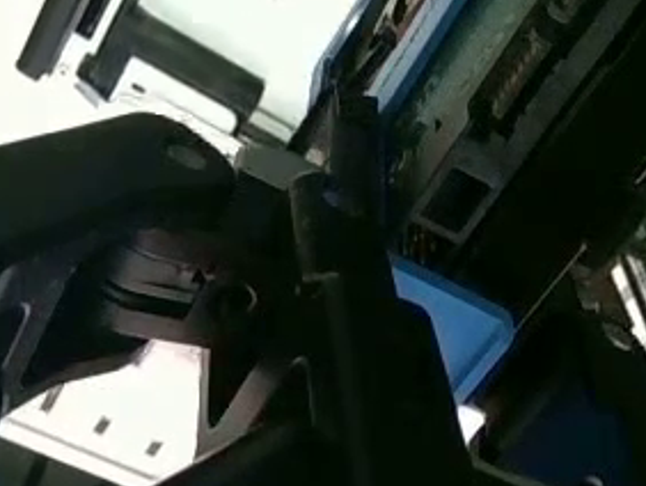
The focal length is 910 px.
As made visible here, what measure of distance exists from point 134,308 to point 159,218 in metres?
0.011

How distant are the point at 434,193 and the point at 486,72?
1.8 centimetres

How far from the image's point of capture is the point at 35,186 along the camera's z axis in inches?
3.66

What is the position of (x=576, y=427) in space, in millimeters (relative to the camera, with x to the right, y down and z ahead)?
(31, 22, 108)

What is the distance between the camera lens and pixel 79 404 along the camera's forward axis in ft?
2.102

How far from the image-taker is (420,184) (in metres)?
0.126

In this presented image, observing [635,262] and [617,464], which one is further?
[635,262]

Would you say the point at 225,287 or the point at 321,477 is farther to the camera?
the point at 225,287

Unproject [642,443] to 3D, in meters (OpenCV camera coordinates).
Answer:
(0.035, 0.022, 0.097)

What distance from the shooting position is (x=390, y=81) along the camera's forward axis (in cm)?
15.2

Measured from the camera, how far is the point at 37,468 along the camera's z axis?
5.261 feet

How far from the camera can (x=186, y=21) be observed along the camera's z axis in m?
0.319

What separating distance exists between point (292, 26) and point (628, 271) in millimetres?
263

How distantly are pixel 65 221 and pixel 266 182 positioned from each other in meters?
0.033

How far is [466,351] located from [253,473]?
54mm

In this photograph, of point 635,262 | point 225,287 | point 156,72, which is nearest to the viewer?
point 225,287

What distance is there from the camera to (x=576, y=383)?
11.3 centimetres

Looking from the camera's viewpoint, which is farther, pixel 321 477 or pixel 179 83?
pixel 179 83

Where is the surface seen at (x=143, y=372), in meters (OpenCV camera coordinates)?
(-0.121, 0.087, 0.622)

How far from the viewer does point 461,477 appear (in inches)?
3.05

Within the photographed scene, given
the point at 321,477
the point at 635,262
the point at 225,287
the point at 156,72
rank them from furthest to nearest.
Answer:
1. the point at 635,262
2. the point at 156,72
3. the point at 225,287
4. the point at 321,477

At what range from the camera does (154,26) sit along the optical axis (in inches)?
12.51

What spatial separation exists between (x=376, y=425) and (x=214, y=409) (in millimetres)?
33
